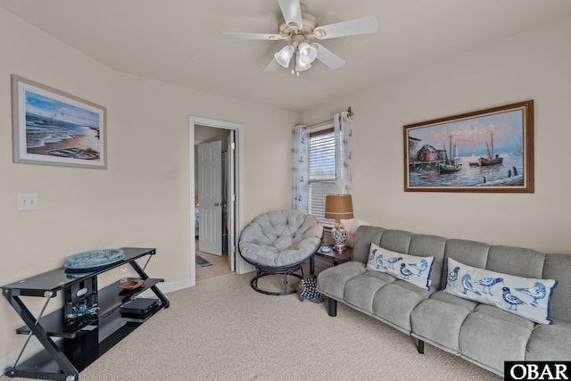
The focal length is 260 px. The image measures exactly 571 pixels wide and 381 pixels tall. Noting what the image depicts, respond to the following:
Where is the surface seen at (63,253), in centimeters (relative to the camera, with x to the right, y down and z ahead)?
(-192, 55, 229)

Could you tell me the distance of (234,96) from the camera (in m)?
3.71

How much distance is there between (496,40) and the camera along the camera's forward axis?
7.58ft

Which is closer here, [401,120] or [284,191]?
[401,120]

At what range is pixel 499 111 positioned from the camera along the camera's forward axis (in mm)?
2314

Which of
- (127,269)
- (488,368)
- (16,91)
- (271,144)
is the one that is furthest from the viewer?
(271,144)

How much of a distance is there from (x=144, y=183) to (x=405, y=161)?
3.01 metres

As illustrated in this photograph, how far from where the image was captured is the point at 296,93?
140 inches

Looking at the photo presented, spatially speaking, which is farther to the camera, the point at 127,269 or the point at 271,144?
the point at 271,144

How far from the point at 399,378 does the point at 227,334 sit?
1.38 m

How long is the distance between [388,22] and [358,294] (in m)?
2.23

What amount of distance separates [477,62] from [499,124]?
626mm

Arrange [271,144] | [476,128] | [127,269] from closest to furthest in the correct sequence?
[476,128] → [127,269] → [271,144]

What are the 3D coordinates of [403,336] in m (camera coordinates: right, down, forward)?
(1.00, 1.23, 2.22)

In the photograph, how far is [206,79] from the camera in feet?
10.2

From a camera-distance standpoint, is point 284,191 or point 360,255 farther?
point 284,191

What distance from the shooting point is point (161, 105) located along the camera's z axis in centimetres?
317

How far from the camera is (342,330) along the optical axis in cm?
234

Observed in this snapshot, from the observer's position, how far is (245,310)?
274 centimetres

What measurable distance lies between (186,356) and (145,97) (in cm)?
270

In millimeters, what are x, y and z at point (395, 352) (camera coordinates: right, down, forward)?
(850, 1246, 2037)

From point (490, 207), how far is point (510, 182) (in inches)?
10.5

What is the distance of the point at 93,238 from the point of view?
2.57m
